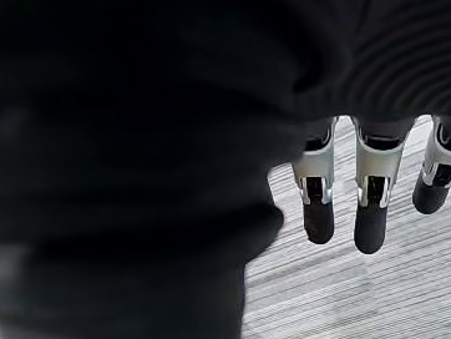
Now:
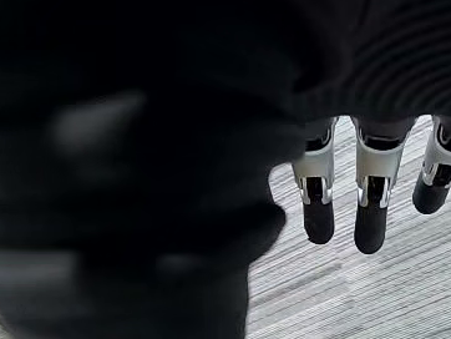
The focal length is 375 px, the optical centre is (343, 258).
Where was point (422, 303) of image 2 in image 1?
[442, 292]
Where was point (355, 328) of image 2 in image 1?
[370, 311]
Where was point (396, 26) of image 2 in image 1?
on the gripper
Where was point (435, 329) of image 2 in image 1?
out of view
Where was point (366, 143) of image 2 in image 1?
on the gripper
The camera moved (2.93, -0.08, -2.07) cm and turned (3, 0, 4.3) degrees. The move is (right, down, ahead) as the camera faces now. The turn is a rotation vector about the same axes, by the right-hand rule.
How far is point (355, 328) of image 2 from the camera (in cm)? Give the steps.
Match in image 1: (370, 311)
Lens distortion: small
Without the rotation = (370, 311) rotated by (-3, 0, -4.3) degrees = (375, 329)
Disparity in x = 375 − 355 = 20 px
Pixels from centre = 375 − 343 = 32 px
Depth = (focal length × move right − pixels from centre × move ahead) ÷ disparity = (375 × 2.93 − 32 × (-2.07)) ÷ 20 = (1098.75 − (-66.24)) ÷ 20 = 1164.99 ÷ 20 = 58.2 cm
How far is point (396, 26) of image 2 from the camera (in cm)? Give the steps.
Match in image 1: it moves with the camera, so can't triangulate
Estimated depth ≈ 6.0 cm
